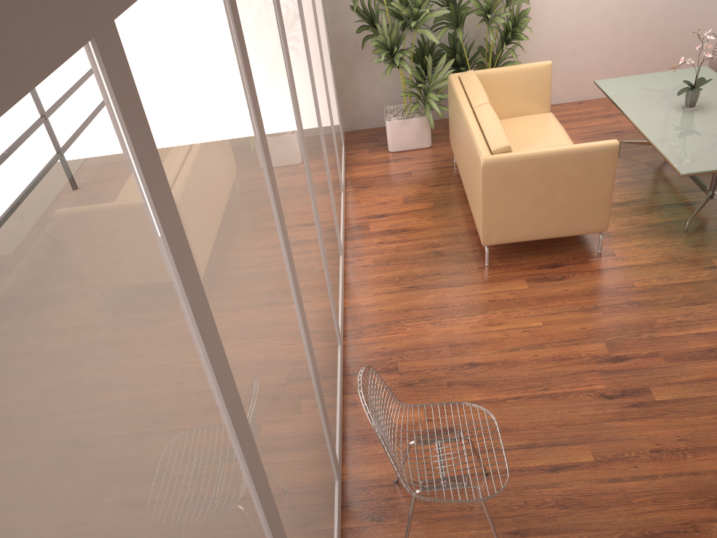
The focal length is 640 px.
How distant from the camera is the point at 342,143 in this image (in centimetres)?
639

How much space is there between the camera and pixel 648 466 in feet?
9.87

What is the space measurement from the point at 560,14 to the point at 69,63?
6.42m

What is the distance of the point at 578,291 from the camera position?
4211 millimetres

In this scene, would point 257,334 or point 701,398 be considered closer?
point 257,334

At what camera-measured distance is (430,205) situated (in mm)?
5435

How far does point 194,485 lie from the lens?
1095 mm

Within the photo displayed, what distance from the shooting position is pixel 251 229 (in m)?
1.81

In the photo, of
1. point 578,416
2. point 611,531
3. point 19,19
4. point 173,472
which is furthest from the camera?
point 578,416

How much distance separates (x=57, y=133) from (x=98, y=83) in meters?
0.17

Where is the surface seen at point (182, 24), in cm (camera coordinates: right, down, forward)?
(-37, -51, 140)

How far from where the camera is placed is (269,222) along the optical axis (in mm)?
2090

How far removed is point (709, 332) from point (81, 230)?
379 centimetres

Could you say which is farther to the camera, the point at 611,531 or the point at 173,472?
the point at 611,531

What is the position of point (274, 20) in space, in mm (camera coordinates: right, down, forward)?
(-346, -1016, 2747)

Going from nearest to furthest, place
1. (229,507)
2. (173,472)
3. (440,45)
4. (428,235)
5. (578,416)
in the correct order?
(173,472), (229,507), (578,416), (428,235), (440,45)

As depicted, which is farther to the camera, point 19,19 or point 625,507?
point 625,507

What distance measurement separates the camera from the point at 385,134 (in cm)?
684

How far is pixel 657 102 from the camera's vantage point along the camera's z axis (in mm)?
5172

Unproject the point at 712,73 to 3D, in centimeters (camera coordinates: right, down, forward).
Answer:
(292, -160, 553)

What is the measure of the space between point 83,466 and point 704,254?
4523 mm

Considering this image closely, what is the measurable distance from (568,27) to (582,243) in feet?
9.36

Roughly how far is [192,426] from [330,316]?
2.43 metres
